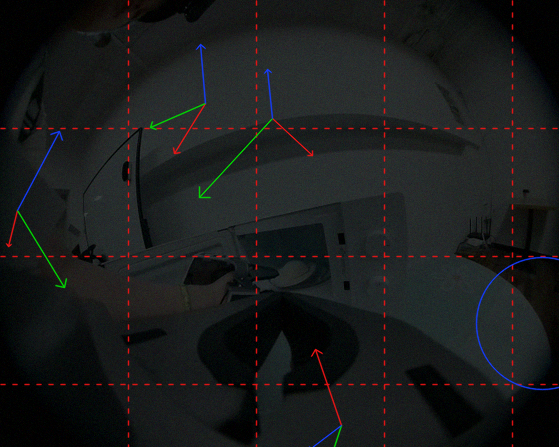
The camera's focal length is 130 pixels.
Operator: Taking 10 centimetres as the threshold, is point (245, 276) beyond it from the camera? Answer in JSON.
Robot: {"estimate": true}
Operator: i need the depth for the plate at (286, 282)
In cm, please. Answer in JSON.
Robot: {"estimate_cm": 37.2}
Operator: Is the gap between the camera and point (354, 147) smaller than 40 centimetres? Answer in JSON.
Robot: {"estimate": false}
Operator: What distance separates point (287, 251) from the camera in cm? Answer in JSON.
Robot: {"estimate_cm": 62.8}
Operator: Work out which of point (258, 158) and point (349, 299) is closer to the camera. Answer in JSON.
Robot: {"estimate": "point (349, 299)"}
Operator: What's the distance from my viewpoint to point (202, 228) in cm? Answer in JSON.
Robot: {"estimate_cm": 77.8}
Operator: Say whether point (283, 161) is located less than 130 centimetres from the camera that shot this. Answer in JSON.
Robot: {"estimate": true}
